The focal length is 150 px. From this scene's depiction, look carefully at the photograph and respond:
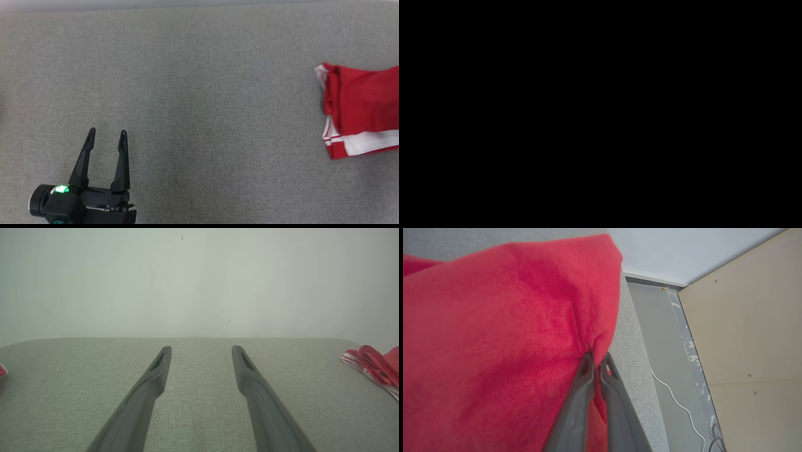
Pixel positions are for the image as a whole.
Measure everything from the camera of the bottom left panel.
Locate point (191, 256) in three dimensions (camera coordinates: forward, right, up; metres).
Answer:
(0.451, -0.028, 0.274)

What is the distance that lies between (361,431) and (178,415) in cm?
24.9

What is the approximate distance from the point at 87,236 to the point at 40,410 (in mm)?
438

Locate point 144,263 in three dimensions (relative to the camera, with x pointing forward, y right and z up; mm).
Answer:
(436, -163, 245)

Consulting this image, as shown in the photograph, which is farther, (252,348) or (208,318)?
(208,318)

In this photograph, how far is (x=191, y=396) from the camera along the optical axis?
0.706 feet

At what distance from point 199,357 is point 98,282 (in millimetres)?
388

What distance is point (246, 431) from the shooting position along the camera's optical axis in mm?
179

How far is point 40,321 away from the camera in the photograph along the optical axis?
44.9cm

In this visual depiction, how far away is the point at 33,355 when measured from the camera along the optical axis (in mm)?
278

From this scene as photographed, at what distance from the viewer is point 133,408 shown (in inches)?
2.54

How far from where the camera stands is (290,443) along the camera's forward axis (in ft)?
0.170

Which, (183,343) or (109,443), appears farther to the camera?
(183,343)

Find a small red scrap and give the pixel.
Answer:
(3, 371)

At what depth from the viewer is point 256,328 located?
0.614 m

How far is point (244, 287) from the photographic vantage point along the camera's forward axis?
1.728ft

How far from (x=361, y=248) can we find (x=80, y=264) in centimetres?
97.4

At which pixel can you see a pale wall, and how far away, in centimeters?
(199, 281), 48.8 centimeters

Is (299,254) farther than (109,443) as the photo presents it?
Yes
